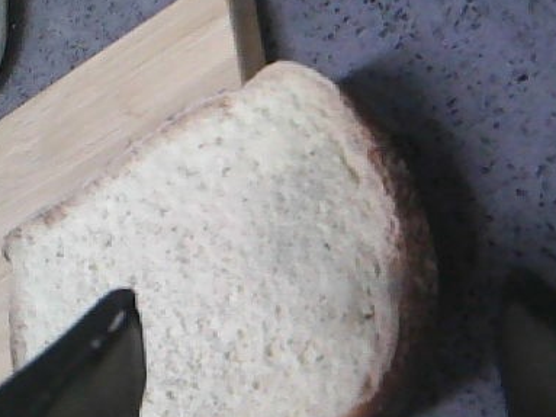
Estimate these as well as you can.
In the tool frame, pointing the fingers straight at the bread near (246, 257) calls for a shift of 0.8 in to the left and 0.9 in down.
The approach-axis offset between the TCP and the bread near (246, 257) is 2.4 in.
